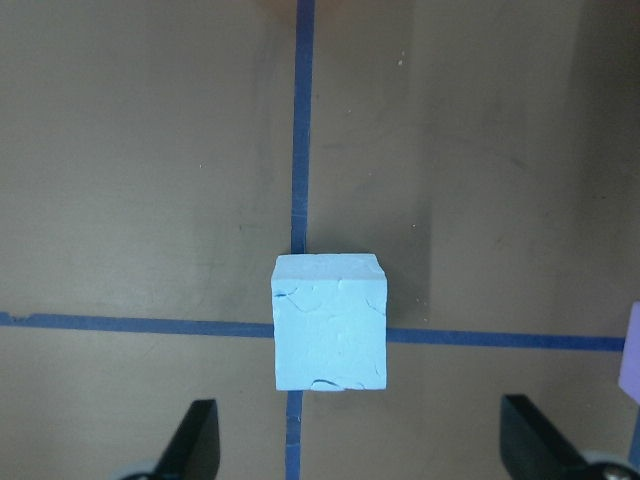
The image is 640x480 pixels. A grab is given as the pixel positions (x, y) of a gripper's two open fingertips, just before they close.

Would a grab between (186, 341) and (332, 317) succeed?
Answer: No

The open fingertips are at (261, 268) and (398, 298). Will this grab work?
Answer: Yes

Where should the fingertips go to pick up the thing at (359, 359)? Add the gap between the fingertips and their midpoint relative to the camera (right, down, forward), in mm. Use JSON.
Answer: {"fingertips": [[261, 315], [398, 312]], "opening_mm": 80, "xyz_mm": [4, 43, 270]}

